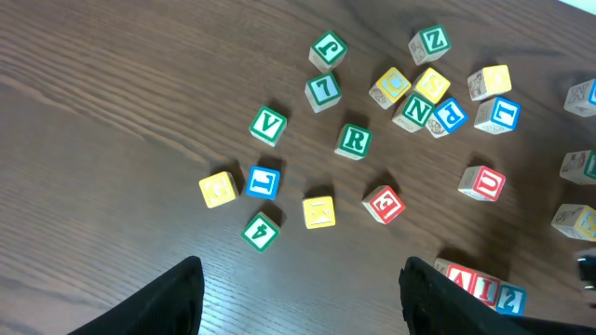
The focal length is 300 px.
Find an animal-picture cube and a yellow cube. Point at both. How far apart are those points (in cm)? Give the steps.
Animal-picture cube: pixel (497, 116), depth ~ 33.1 cm
Yellow cube: pixel (319, 213), depth ~ 31.4 cm
Gap across the image ~ 22.3 cm
Depth gap = 33.1 - 31.4 = 1.7 cm
Total distance = sqrt(gap across the image**2 + depth gap**2) = sqrt(22.3**2 + 1.7**2) = 22.4 cm
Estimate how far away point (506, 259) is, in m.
0.351
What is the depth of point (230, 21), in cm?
35.6
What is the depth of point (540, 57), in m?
0.372
